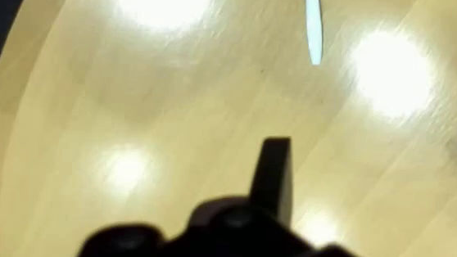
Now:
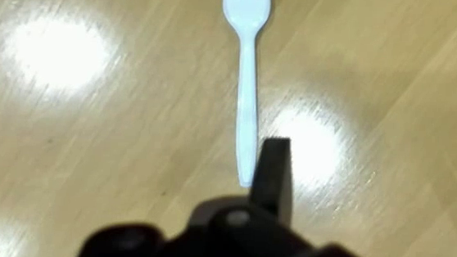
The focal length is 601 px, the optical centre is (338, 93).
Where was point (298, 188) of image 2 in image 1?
[353, 65]
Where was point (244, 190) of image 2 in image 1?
[315, 67]
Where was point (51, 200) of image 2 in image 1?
[188, 79]
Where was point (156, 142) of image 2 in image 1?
[254, 35]
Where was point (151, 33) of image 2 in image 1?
out of view
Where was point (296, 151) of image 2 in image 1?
[349, 38]
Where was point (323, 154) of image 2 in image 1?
[368, 39]
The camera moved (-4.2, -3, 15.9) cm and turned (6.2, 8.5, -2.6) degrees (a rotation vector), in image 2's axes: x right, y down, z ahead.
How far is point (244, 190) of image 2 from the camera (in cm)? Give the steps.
Match in image 1: (315, 67)
Lens distortion: small
With the camera's turn undone = (315, 67) rotated by (-6.2, -8.5, 2.6) degrees = (224, 129)
Shift in y = 129 - 190 = -61 px
Pixels from centre = 129 - 93 = 36 px
Depth = (focal length * move down - pixels from centre * move ahead) / shift = (601 * (-3) - 36 * 15.9) / (-61) = (-1803 - 572.4) / (-61) = -2375.4 / (-61) = 38.9 cm
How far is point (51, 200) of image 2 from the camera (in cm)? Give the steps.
Match in image 1: (188, 79)
Lens distortion: small
With the camera's turn undone = (188, 79) rotated by (-6.2, -8.5, 2.6) degrees = (88, 136)
Shift in y = 136 - 200 = -64 px
Pixels from centre = 136 - 93 = 43 px
Depth = (focal length * move down - pixels from centre * move ahead) / shift = (601 * (-3) - 43 * 15.9) / (-64) = (-1803 - 683.7) / (-64) = -2486.7 / (-64) = 38.9 cm
